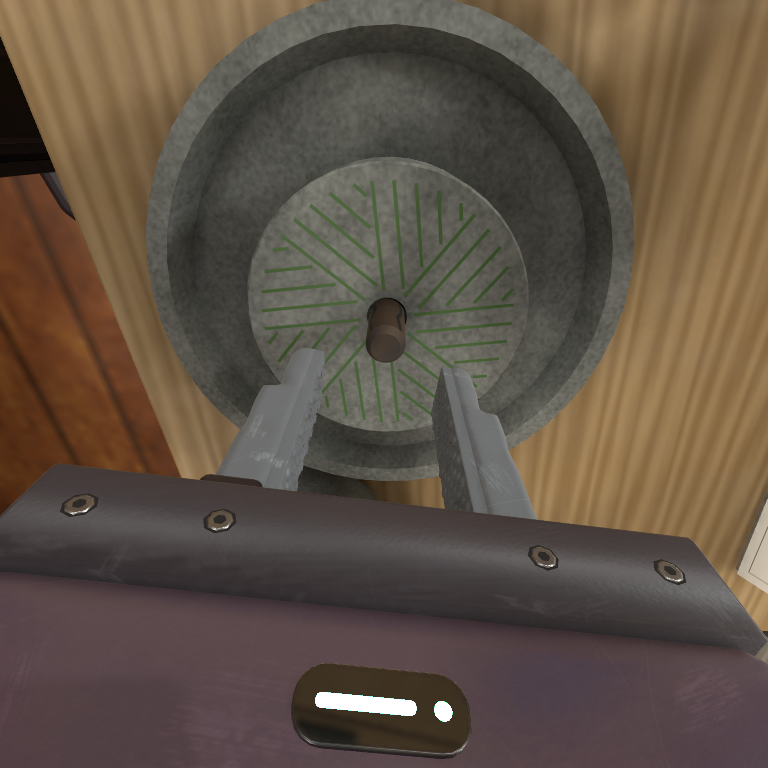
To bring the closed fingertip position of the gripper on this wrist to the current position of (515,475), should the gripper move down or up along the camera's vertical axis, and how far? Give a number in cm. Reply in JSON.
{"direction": "down", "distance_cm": 2.3}

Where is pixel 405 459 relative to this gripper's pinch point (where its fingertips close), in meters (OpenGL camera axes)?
(0.015, -0.049, -0.128)

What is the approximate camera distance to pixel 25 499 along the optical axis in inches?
2.63

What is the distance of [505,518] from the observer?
78mm

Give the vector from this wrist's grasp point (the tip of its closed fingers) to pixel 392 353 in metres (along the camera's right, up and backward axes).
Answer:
(0.005, 0.012, -0.016)

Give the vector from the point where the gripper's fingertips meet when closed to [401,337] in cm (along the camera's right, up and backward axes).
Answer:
(0.8, 1.8, -1.5)

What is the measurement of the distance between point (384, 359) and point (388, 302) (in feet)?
0.113

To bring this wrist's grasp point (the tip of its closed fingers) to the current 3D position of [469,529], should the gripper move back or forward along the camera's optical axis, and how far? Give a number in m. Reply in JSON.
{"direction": "back", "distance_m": 0.090}

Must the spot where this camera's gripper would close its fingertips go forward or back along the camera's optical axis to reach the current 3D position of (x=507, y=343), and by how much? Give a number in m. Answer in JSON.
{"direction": "forward", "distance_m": 0.051}

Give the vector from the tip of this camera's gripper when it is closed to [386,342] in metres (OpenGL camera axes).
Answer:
(0.003, 0.016, -0.014)

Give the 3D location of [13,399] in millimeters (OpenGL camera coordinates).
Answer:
(-1061, -44, -1293)

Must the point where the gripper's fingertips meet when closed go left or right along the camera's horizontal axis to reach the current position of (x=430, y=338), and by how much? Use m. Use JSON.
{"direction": "right", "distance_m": 0.024}

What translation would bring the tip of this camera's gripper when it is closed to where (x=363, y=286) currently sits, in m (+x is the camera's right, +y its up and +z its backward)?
(-0.008, 0.043, -0.039)

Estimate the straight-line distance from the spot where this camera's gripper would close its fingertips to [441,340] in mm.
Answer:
62

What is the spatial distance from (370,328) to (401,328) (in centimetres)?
1.3

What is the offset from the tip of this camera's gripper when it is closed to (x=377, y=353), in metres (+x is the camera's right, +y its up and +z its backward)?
(-0.001, 0.012, -0.016)

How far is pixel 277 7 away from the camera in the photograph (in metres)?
0.215

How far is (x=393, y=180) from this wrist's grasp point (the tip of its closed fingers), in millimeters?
83

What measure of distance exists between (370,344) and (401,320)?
0.022 m

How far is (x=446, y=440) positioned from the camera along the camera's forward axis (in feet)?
0.435
